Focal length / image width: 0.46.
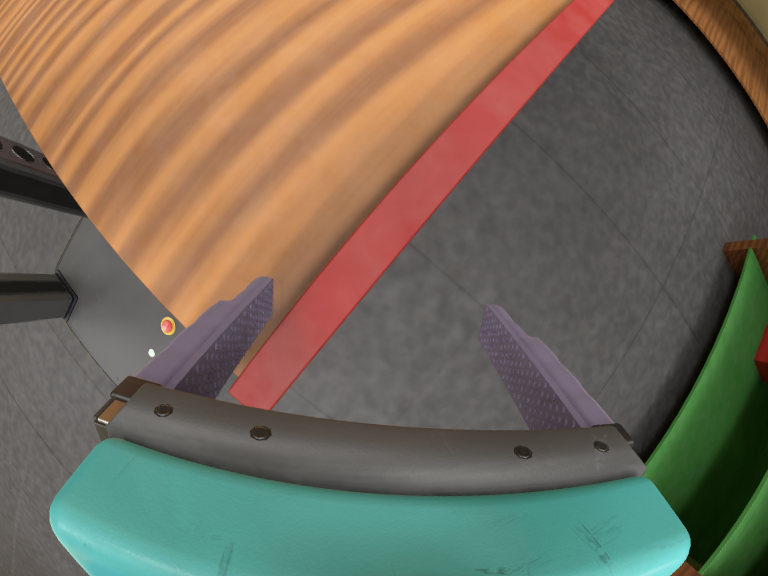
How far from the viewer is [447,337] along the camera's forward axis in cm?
110.4

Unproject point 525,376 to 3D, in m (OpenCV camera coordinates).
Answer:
(0.063, 0.039, 0.143)

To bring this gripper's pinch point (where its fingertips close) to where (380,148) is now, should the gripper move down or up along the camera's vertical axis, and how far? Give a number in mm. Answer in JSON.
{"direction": "up", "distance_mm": 113}

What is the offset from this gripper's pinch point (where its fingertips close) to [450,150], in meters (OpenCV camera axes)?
(0.046, -0.102, 0.003)

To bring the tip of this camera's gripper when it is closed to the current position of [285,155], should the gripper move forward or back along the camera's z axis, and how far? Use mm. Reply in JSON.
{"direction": "forward", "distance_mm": 27}

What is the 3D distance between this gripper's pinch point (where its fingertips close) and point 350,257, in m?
0.036

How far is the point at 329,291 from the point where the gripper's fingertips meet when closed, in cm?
3.2

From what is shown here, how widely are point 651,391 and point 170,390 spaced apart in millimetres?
1682

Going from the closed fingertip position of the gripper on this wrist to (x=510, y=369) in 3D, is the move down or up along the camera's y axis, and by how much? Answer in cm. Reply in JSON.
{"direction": "down", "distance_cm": 2.7}

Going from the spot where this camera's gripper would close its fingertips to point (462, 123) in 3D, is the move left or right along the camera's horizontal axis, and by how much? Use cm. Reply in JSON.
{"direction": "right", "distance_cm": 5.5}

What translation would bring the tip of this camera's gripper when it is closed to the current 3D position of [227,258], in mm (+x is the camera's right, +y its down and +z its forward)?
(-109, -34, 25)

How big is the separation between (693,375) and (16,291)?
2.551 metres

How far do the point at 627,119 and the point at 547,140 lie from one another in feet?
1.624

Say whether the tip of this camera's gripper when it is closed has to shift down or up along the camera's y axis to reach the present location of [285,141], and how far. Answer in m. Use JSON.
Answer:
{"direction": "up", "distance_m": 0.120}

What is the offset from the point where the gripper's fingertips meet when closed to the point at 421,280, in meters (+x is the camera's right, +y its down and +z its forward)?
(0.121, -0.037, 0.889)

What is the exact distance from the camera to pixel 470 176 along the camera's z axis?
3.619ft

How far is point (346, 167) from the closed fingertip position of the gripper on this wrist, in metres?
0.105

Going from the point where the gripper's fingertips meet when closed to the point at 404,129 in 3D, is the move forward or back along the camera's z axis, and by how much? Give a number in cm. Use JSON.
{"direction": "forward", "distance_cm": 3.1}

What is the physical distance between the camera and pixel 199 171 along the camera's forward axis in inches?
9.08

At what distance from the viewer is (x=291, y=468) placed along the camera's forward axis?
59 millimetres
